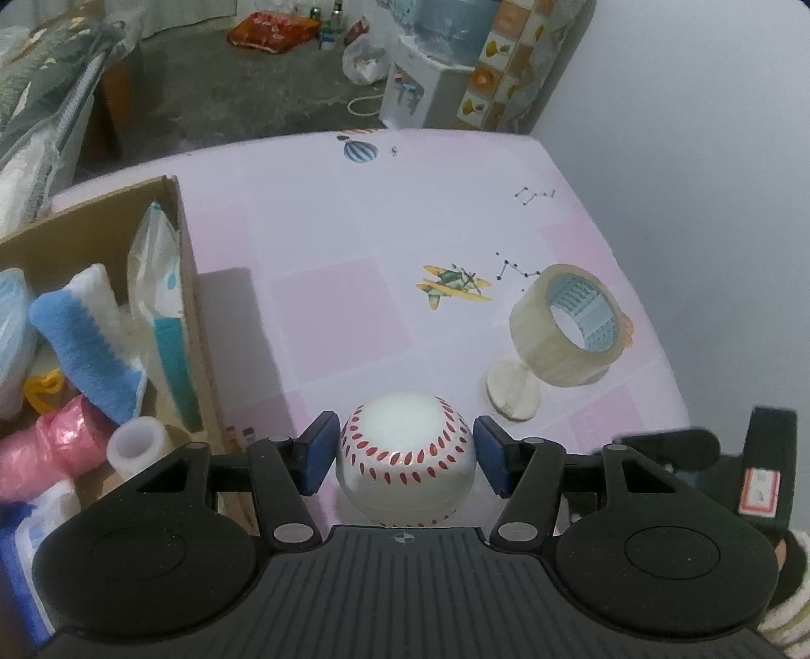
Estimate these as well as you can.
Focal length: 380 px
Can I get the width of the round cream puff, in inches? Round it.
2
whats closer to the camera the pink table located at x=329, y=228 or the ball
ball
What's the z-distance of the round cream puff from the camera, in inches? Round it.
12
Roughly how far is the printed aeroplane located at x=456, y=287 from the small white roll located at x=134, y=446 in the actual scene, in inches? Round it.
11
